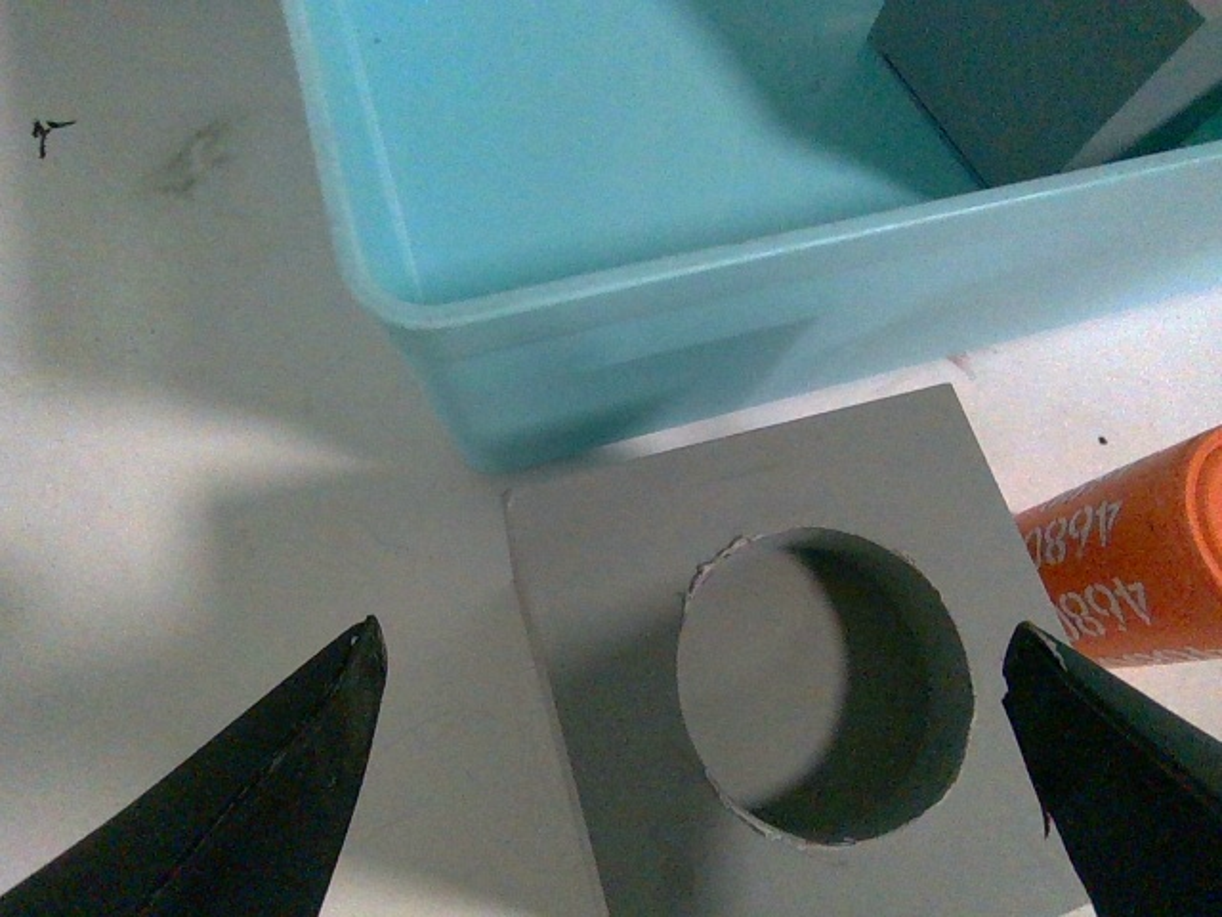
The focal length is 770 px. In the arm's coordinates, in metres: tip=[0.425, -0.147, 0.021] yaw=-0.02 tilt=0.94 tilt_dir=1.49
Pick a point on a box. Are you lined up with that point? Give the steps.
Box: pixel (634, 218)
Going straight down, the gripper lands at: (650, 658)
Gap right in the image ≈ 0.006 m (measured in the arm's xy plane; from this camera angle, the point appears left of the landing spot)
Gap up in the image ≈ 0.150 m
Image right, in the arm's axes = (cos(yaw), sin(yaw)) = (cos(-0.02), sin(-0.02)) = (1.000, -0.020)
Image up, in the arm's axes = (-sin(yaw), cos(yaw)) = (0.020, 1.000)
Move = gap right × image right + gap up × image up = 0.006 × (1.000, -0.020) + 0.150 × (0.020, 1.000) = (0.009, 0.150) m
Target = tip + move = (0.425, -0.147) + (0.009, 0.150) = (0.434, 0.003) m
Length of the move = √(0.009² + 0.150²) = 0.150 m
Lined up (within 0.02 m)? 0.150 ≥ 0.02, so no
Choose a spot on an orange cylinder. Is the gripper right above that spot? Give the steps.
Orange cylinder: pixel (1127, 549)
Going straight down, the gripper lands at: (650, 658)
Gap right in the image ≈ 0.102 m
Gap up in the image ≈ 0.028 m
Image right, in the arm's axes = (cos(yaw), sin(yaw)) = (cos(-0.02), sin(-0.02)) = (1.000, -0.020)
Image up, in the arm's axes = (-sin(yaw), cos(yaw)) = (0.020, 1.000)
Move = gap right × image right + gap up × image up = 0.102 × (1.000, -0.020) + 0.028 × (0.020, 1.000) = (0.103, 0.026) m
Target = tip + move = (0.425, -0.147) + (0.103, 0.026) = (0.528, -0.121) m
Length of the move = √(0.103² + 0.026²) = 0.106 m
Lined up (within 0.02 m)? 0.106 ≥ 0.02, so no
